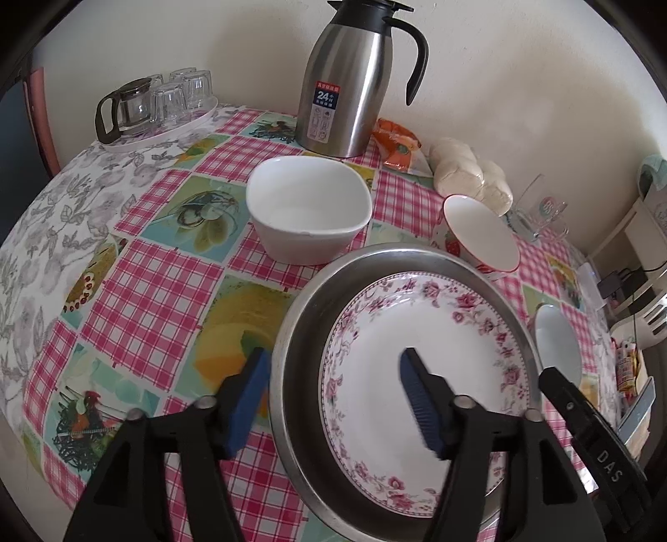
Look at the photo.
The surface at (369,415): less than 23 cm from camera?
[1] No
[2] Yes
[2] Yes
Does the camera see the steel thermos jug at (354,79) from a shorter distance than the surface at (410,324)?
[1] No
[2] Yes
[1] No
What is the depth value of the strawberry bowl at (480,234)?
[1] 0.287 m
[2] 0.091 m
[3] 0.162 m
[1] 0.287 m
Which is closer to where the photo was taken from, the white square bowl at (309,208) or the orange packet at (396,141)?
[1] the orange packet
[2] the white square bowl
[2] the white square bowl
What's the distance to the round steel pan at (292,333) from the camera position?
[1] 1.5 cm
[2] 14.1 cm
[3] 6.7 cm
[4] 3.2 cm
[2] 14.1 cm
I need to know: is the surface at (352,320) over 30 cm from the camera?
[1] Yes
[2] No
[2] No
